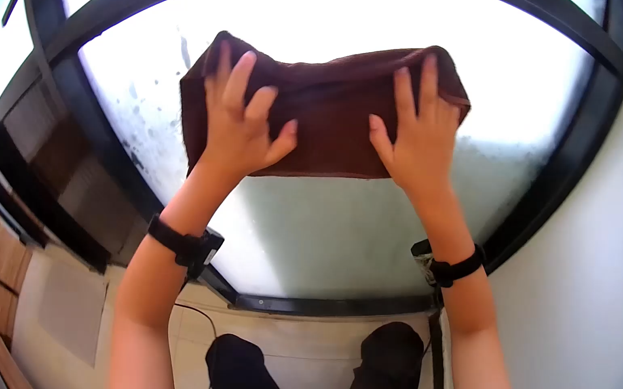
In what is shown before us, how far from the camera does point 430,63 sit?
0.186 metres

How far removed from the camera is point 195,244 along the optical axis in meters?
0.265

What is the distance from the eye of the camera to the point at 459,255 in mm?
255

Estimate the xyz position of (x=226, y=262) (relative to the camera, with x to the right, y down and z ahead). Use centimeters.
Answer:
(-26.6, 21.1, 72.6)

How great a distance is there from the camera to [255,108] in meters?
0.194

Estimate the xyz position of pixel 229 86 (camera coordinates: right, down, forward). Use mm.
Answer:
(-67, -87, 180)

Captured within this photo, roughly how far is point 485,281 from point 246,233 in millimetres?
565

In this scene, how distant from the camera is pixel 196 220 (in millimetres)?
246

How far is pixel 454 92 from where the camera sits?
196 mm

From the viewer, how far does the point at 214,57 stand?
0.192 meters

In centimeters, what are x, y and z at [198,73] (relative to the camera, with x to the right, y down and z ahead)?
(-10.8, -11.6, 19.9)

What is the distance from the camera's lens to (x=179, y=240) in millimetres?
236

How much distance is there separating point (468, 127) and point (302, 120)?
20.1 cm

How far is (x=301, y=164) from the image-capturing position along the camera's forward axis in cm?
29.3
